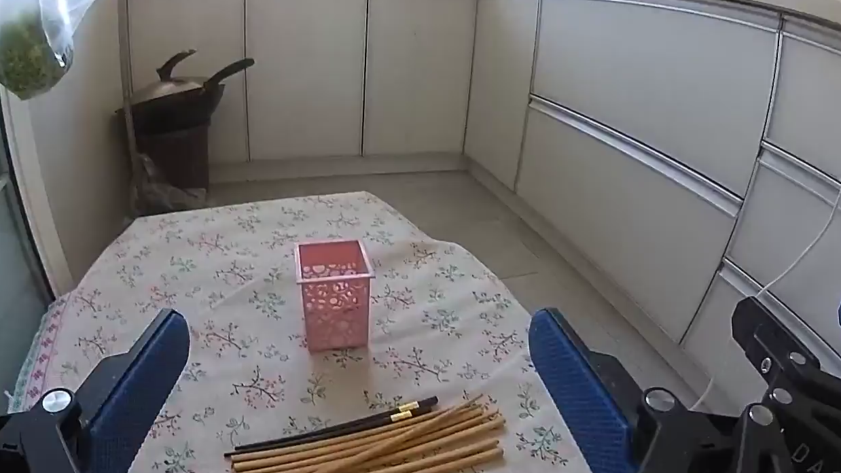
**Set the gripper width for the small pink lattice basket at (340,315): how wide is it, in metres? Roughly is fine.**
0.07

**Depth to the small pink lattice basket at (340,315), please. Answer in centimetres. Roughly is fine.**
42

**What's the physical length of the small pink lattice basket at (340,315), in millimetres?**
120

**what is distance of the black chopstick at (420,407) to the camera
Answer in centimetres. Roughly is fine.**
37

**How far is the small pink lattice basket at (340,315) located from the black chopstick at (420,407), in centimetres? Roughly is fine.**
13

